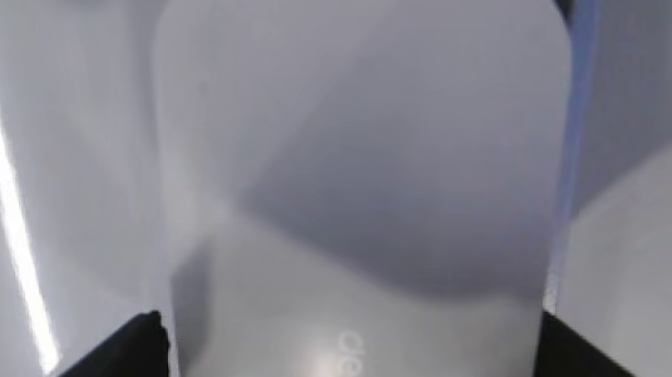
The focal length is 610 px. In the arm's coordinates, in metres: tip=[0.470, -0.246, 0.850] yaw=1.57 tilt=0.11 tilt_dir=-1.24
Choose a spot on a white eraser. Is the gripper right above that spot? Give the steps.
White eraser: pixel (357, 254)
Going straight down, the gripper lands at: (335, 349)
Gap right in the image: about 0.004 m
Gap up in the image: about 0.029 m
Image right, in the arm's axes = (cos(yaw), sin(yaw)) = (cos(1.57), sin(1.57)) = (0.001, 1.000)
Image up, in the arm's axes = (-sin(yaw), cos(yaw)) = (-1.000, 0.001)
Move = gap right * image right + gap up * image up = 0.004 * (0.001, 1.000) + 0.029 * (-1.000, 0.001) = (-0.029, 0.004) m
New position = tip + move = (0.470, -0.246) + (-0.029, 0.004) = (0.441, -0.242) m
Length of the move = sqrt((-0.029)^2 + 0.004^2) = 0.029 m
Lined up (within 0.02 m)? 0.029 >= 0.02, so no
